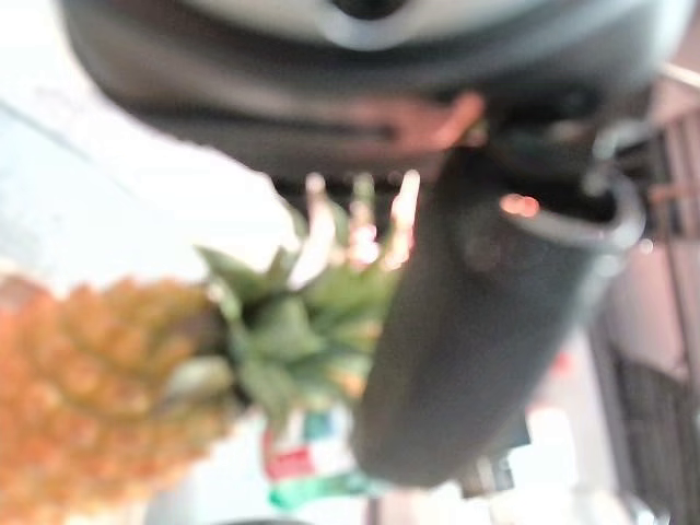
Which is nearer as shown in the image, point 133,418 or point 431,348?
point 431,348

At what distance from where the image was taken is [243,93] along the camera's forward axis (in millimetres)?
52

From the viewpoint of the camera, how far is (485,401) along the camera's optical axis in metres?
0.065

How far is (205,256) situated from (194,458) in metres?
0.078

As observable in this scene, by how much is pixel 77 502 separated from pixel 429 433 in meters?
0.123

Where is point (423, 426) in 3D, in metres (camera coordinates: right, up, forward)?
(0.013, -0.034, 0.075)

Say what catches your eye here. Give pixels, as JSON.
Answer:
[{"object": "crown", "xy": [291, 328]}]

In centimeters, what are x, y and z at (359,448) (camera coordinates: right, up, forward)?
(-0.2, -4.4, 8.4)

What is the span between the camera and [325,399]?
0.111m

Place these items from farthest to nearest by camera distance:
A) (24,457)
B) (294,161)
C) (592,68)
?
(24,457), (294,161), (592,68)

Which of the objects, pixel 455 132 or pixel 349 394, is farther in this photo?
pixel 349 394

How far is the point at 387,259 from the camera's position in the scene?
10.1 centimetres

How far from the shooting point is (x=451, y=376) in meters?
0.063

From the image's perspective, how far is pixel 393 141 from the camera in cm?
6.1

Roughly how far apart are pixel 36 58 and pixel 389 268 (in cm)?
22.0

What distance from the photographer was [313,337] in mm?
121

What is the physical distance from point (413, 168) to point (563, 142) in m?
0.027

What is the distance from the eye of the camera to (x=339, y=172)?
0.230ft
